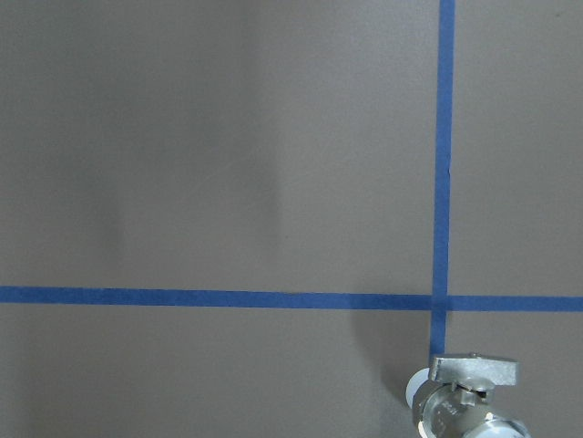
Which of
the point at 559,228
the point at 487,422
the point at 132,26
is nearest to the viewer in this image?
the point at 487,422

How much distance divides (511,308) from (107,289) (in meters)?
0.257

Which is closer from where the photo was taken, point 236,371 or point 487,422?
point 487,422

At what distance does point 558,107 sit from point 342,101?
14.3 cm

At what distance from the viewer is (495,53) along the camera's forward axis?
0.887 ft

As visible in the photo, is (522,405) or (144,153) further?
(522,405)

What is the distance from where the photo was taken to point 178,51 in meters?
0.257

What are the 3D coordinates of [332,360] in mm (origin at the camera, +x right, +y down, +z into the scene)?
(26, 89, 270)

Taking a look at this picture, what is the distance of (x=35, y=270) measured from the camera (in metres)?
0.255

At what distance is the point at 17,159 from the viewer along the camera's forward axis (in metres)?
0.253

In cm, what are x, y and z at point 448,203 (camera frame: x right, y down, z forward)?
(10.1, -1.2, 27.1)

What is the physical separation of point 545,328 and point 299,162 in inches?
7.70

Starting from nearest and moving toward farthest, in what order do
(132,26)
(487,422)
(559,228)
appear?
(487,422) → (132,26) → (559,228)

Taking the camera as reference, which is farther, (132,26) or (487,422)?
(132,26)

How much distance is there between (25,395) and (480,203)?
0.309 metres

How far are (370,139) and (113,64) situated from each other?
163 mm

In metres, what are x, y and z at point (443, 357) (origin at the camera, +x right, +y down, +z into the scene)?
(0.081, 0.072, 0.225)

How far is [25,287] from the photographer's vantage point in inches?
10.06

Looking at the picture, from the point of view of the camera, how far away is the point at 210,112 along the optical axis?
25.9 centimetres

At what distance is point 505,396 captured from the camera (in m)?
0.279

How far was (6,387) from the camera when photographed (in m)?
0.256

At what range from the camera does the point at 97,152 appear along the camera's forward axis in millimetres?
256

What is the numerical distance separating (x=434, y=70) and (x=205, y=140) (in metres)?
0.151
